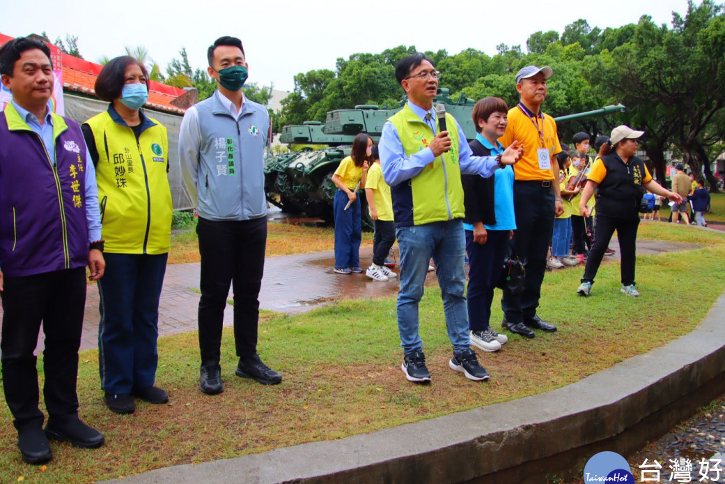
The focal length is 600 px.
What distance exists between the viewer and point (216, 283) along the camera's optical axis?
130 inches

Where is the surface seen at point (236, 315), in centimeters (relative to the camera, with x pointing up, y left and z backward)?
(-43, 73, -350)

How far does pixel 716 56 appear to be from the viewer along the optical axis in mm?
25226

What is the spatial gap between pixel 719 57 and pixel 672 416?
1063 inches

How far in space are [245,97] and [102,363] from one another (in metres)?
1.64

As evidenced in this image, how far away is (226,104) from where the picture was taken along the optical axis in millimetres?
3282

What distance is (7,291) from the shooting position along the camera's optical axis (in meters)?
2.51

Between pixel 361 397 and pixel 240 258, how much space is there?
1.02 m

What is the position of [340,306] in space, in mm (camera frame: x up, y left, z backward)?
(-574, 191, -5355)

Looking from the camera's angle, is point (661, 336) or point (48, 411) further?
point (661, 336)

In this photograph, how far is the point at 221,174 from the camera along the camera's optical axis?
3.22 metres

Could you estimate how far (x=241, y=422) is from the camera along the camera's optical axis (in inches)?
112

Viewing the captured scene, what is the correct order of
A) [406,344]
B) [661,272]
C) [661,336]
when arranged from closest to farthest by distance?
1. [406,344]
2. [661,336]
3. [661,272]

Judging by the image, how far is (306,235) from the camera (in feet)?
41.5

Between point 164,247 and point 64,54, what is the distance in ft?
31.1

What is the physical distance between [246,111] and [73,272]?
1254mm

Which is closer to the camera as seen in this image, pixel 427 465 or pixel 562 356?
pixel 427 465

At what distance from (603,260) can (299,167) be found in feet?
24.3

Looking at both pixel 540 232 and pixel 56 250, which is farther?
pixel 540 232

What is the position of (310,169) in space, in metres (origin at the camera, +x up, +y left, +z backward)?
(1.63, 1.15, -13.41)

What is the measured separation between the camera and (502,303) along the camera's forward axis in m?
4.46

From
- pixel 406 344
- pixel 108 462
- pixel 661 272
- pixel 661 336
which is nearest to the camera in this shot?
pixel 108 462

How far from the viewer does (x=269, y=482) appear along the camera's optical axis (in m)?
2.26
